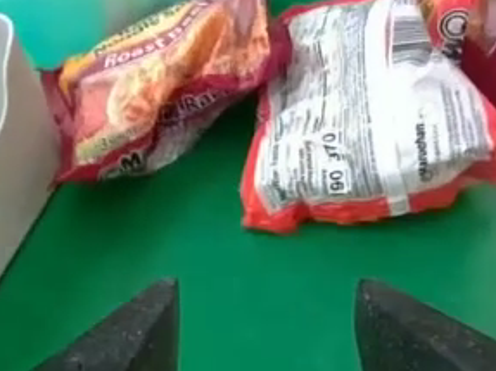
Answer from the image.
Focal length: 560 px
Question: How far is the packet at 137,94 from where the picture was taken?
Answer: 255 mm.

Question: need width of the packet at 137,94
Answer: 71 mm.

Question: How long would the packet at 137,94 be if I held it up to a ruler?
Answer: 123 mm.

